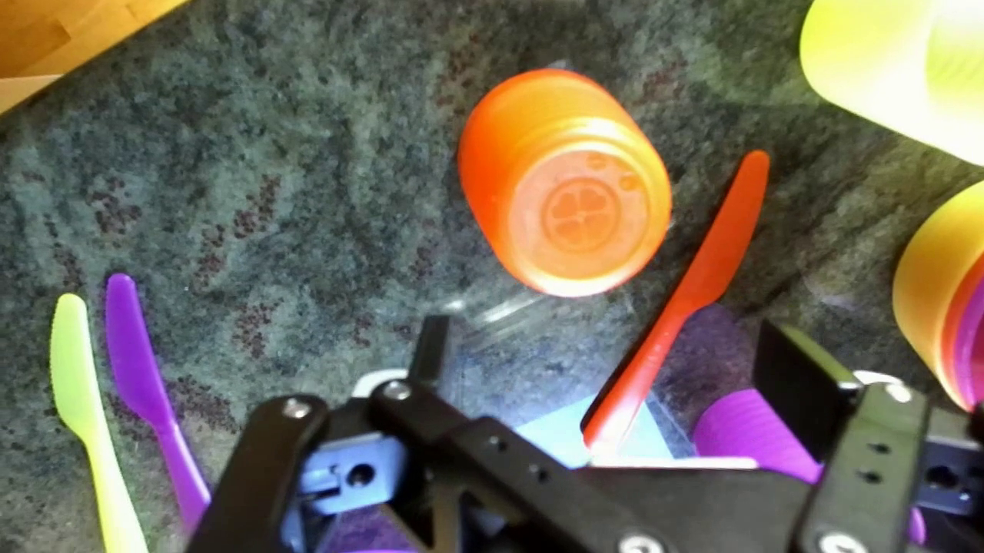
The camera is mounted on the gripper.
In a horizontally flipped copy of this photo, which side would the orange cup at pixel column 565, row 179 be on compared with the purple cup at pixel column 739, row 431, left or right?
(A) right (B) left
A
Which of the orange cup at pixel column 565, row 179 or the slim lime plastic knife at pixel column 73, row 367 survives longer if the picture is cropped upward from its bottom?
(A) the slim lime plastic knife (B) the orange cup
B
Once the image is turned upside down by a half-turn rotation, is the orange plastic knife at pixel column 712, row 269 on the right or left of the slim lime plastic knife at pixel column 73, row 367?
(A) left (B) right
A
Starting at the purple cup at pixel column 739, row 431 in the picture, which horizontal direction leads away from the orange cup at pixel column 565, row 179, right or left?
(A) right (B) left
A
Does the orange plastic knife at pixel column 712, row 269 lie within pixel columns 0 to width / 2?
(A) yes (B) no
B
